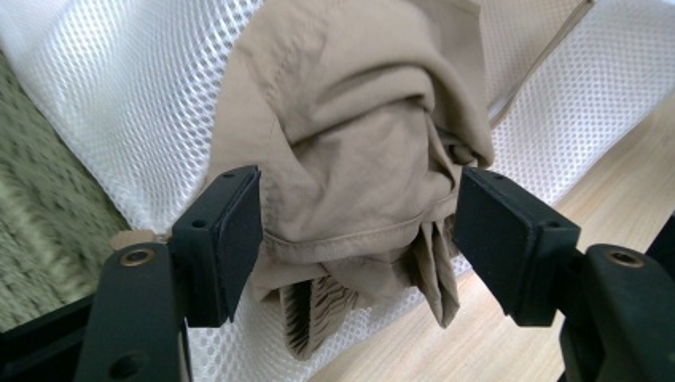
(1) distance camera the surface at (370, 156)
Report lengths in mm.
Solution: 99 mm
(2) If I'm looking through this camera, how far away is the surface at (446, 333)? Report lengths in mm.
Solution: 204 mm
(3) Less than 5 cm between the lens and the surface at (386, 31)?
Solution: No
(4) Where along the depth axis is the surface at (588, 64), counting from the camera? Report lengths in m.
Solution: 0.214 m
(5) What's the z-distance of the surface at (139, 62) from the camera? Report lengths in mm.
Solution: 159 mm
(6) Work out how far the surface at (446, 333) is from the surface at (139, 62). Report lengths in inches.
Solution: 8.6 in
